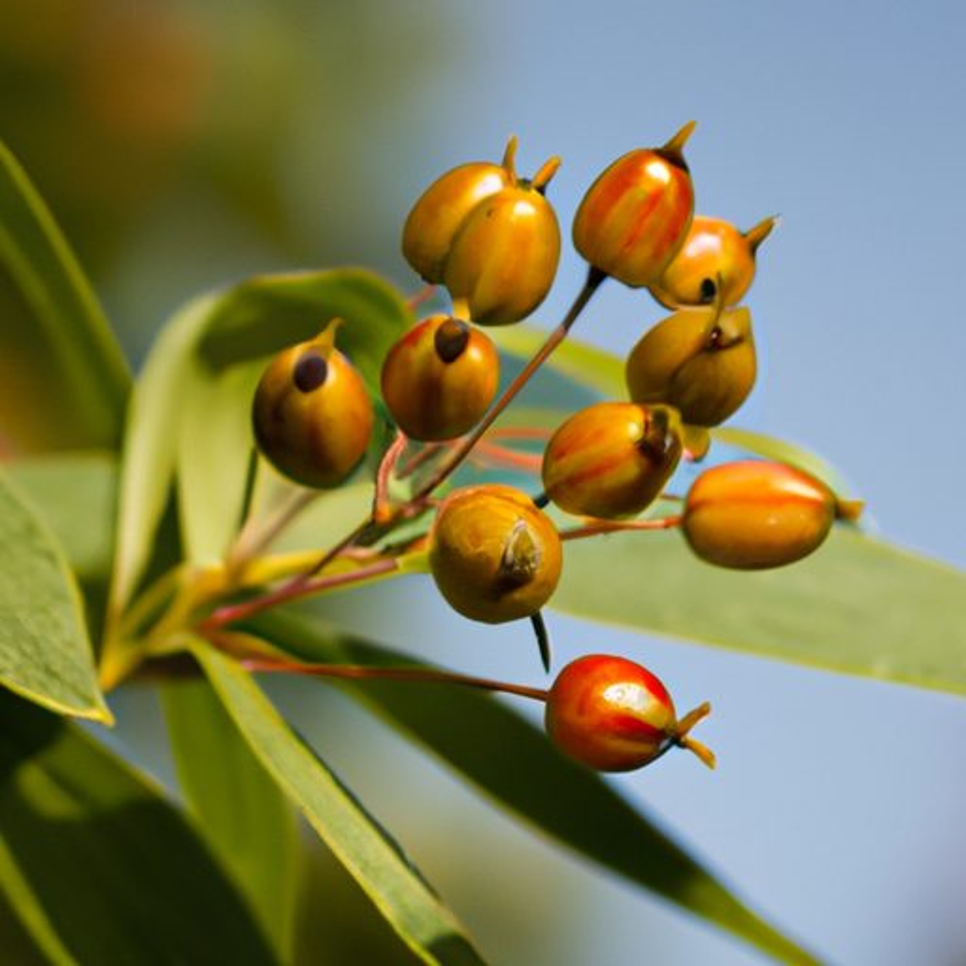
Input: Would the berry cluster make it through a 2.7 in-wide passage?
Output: yes
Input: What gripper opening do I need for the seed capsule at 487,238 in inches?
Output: 0.4 in
